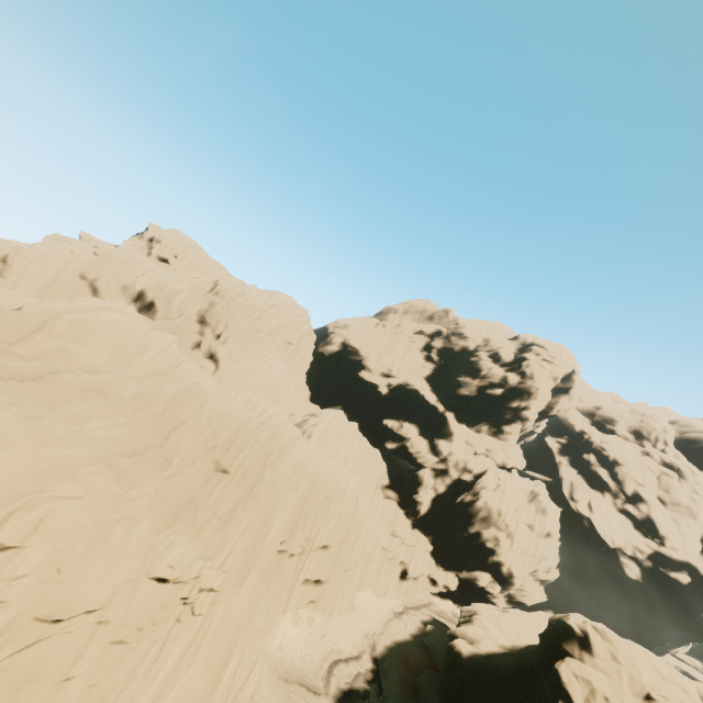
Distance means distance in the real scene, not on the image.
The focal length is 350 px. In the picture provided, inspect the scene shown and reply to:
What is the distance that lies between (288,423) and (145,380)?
40.2ft

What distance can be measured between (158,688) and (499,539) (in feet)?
128

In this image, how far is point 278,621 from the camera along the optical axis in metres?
24.7

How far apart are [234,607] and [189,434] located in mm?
10359

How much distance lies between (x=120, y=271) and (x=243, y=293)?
12480 millimetres

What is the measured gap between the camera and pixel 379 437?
51875 mm

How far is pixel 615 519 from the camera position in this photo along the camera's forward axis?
50312 millimetres

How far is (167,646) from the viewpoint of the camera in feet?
54.7

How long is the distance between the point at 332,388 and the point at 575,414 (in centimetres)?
4893

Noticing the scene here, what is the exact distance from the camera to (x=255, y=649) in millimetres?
20500

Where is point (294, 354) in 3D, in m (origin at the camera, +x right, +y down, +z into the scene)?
(-8.48, 0.41, 52.69)

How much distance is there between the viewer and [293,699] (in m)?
20.3

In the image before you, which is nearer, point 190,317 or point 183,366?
point 183,366

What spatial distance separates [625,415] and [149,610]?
263 feet

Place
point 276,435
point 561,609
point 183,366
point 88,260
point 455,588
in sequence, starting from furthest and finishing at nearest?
point 561,609, point 455,588, point 88,260, point 276,435, point 183,366

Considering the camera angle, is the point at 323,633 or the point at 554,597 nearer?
the point at 323,633

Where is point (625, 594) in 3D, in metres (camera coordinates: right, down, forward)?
(35.70, 31.69, 45.78)

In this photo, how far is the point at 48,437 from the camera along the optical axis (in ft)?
43.0

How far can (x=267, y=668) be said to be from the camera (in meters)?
21.3

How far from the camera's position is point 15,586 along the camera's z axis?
11.4m

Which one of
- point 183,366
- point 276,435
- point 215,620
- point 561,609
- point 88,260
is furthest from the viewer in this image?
point 561,609

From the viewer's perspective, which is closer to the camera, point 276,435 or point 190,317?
point 276,435

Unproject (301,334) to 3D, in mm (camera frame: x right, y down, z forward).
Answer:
(-7829, -2667, 55062)
